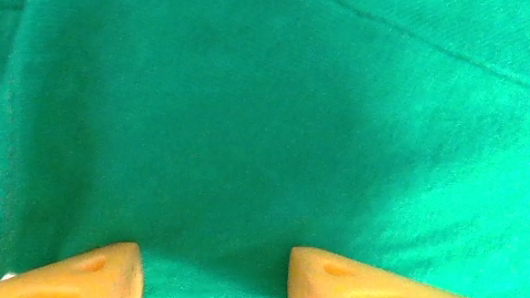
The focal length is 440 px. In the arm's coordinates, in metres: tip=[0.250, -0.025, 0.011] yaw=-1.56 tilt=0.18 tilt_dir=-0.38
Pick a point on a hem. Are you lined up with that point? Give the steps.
Hem: pixel (218, 294)
Spot straight below the gripper: (214, 266)
Gap right in the image ≈ 0.001 m
Gap up in the image ≈ -0.006 m
Image right, in the arm's axes = (cos(yaw), sin(yaw)) = (cos(-1.56), sin(-1.56)) = (0.011, -1.000)
Image up, in the arm's axes = (-sin(yaw), cos(yaw)) = (1.000, 0.011)
Move = gap right × image right + gap up × image up = 0.001 × (0.011, -1.000) + (-0.006) × (1.000, 0.011) = (-0.006, -0.001) m
Goal = tip + move = (0.250, -0.025) + (-0.006, -0.001) = (0.244, -0.026) m
Distance to move = √((-0.006)² + (-0.001)²) = 0.006 m
Lined up (within 0.02 m)? 0.006 < 0.02, so yes
